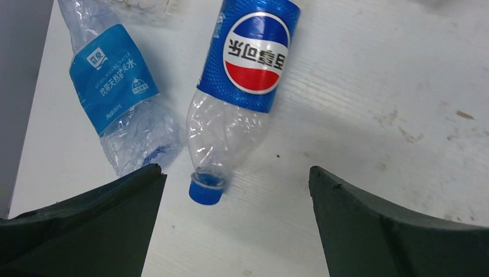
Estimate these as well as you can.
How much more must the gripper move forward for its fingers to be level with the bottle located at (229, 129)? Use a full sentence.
The forward offset of the bottle located at (229, 129) from the gripper's fingertips along the approach axis is 7.4 cm.

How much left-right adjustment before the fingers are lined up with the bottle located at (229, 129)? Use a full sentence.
Laterally, the bottle located at (229, 129) lies away from the gripper tips by 0.8 cm to the left.

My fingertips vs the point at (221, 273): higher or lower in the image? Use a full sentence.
The fingertips are higher in the image.

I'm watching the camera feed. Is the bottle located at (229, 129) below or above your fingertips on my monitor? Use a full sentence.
The bottle located at (229, 129) appears above the fingertips in the picture.

